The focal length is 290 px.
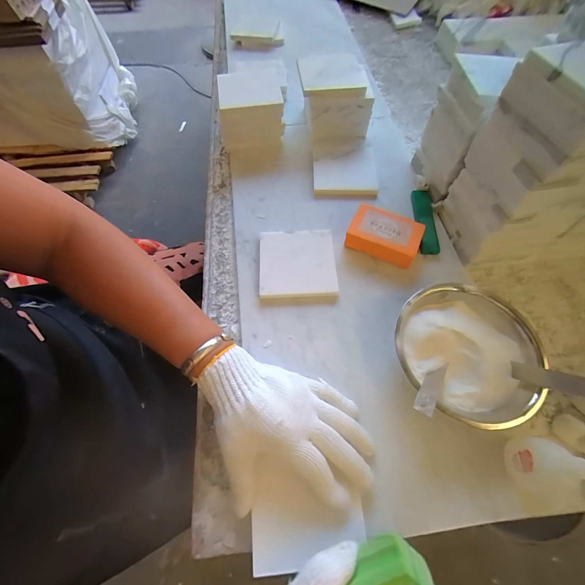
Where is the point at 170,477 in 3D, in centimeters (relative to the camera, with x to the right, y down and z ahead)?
(-17.4, 26.3, 42.0)

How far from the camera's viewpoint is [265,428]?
260 millimetres

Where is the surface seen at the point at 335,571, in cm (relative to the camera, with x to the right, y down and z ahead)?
(3.2, 20.9, 22.1)

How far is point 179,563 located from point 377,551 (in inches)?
39.52

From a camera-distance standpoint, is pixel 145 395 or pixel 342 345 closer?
pixel 342 345

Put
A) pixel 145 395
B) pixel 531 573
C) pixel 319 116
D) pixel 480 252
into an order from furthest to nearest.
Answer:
pixel 531 573 → pixel 319 116 → pixel 145 395 → pixel 480 252

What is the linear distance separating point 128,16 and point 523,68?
8.499 feet

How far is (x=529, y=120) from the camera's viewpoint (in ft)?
0.879

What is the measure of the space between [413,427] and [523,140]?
30.3 cm

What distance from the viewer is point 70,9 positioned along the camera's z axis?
1.335 metres

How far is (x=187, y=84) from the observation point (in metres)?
1.851

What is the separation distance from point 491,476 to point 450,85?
0.451 metres

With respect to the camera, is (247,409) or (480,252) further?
(480,252)

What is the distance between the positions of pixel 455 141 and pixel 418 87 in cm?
35.5

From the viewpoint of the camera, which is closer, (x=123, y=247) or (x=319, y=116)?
(x=123, y=247)

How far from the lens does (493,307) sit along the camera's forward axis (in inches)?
13.10

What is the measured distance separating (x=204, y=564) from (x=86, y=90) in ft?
6.549

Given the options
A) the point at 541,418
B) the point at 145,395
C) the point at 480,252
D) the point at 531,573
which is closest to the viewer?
the point at 541,418

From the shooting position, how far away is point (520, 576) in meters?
0.850

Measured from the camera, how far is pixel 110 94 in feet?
5.462

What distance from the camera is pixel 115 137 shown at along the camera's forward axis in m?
1.552

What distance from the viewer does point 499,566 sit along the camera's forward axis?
2.827ft

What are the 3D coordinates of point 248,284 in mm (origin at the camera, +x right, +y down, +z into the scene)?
(-60, -11, 397)
